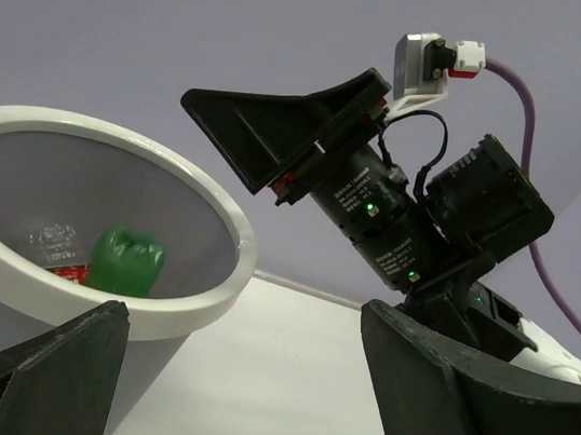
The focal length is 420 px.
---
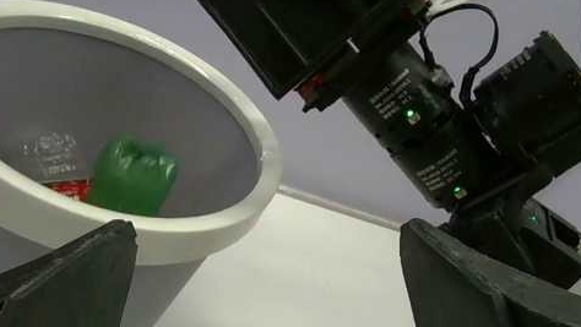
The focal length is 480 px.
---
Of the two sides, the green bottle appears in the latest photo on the left.
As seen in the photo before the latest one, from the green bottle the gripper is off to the right.
